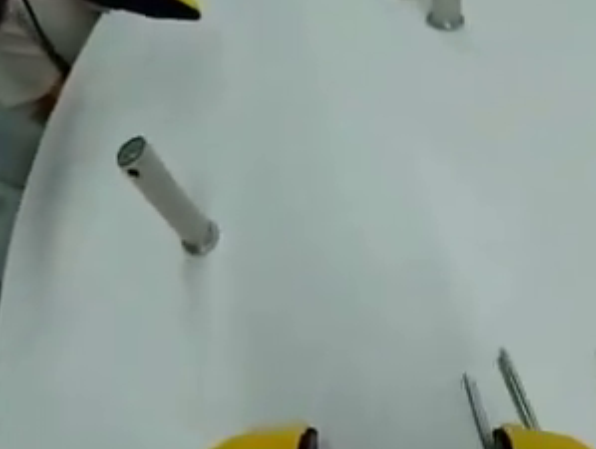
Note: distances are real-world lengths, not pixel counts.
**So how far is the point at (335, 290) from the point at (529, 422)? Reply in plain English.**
Straight-line distance, the point at (335, 290) to the point at (529, 422): 8.8 centimetres.

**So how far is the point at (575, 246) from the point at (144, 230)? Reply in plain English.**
Straight-line distance, the point at (575, 246) to the point at (144, 230): 20.3 centimetres.

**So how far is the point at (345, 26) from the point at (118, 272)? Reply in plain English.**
Straight-line distance, the point at (345, 26) to the point at (118, 272): 20.8 centimetres.

